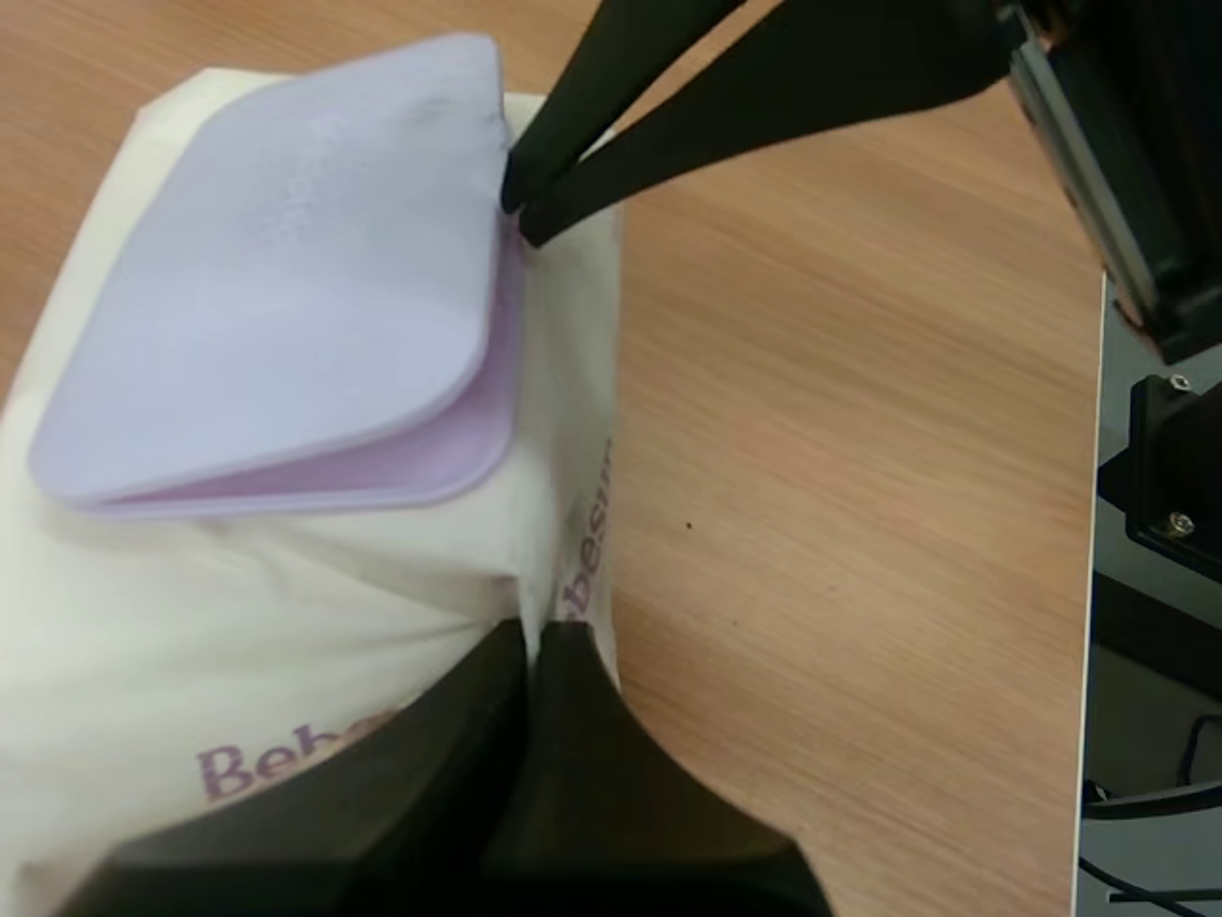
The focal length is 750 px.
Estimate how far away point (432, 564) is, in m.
0.106
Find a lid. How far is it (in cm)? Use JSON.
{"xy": [287, 289], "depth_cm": 10.9}
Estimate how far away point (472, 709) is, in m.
0.087
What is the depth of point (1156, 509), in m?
0.257
